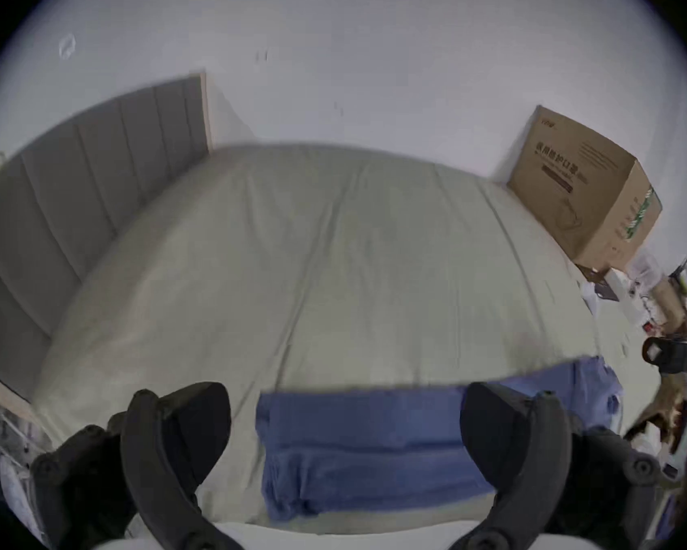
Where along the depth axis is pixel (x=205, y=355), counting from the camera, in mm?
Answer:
272 mm from the camera.
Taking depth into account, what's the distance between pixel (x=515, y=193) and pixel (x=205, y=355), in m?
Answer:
1.370 m
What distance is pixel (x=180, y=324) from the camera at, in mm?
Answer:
Approximately 296 mm.
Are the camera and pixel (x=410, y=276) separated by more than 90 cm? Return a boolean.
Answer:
False
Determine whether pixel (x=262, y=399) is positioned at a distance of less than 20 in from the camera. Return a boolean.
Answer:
True
